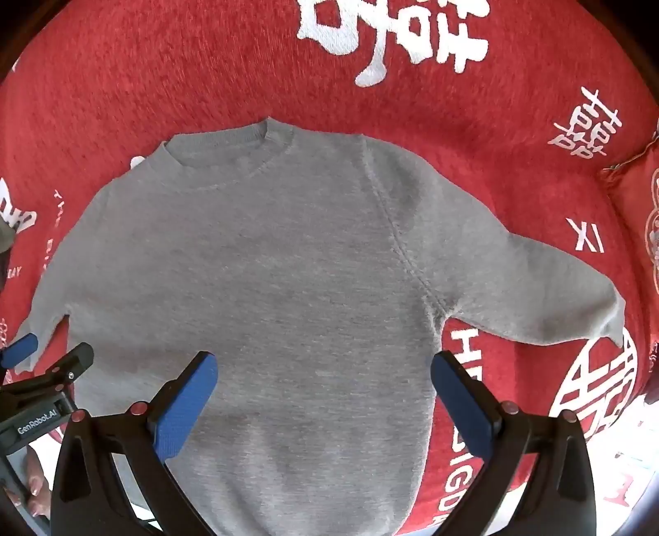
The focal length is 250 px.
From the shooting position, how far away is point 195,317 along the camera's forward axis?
7.81 inches

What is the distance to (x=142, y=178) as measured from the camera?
242 millimetres

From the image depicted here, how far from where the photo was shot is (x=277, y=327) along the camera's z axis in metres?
0.196

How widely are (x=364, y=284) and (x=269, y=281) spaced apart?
7.8cm

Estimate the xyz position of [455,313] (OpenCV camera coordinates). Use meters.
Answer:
(0.113, 0.028, 0.196)

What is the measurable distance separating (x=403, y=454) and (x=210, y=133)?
389mm

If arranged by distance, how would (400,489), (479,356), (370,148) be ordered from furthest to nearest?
(370,148) → (479,356) → (400,489)

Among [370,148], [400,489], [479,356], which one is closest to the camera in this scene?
[400,489]

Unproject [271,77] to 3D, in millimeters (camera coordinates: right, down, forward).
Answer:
(-50, -197, 183)

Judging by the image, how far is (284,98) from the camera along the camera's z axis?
21.1cm

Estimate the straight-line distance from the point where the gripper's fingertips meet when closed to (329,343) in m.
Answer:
0.065

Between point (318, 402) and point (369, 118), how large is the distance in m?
0.284

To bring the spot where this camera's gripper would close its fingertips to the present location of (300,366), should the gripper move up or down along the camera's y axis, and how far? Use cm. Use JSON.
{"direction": "down", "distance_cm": 3.0}

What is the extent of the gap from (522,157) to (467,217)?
175mm

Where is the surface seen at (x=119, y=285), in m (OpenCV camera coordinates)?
(-0.219, 0.004, 0.208)

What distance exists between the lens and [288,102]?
21.7cm

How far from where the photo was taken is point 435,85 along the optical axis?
180mm

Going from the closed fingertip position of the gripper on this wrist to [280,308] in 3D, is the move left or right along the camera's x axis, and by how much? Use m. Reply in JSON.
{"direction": "left", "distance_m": 0.036}

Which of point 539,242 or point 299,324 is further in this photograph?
point 539,242

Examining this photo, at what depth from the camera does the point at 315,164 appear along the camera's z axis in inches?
9.33

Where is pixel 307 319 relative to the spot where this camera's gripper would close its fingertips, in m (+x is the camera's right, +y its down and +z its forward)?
(-0.014, -0.006, 0.068)

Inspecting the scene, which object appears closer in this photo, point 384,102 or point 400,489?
point 400,489

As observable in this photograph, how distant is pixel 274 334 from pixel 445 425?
0.174m

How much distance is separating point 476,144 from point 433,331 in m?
0.250

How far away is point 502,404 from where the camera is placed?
0.065m

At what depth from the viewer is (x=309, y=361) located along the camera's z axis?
0.623 ft
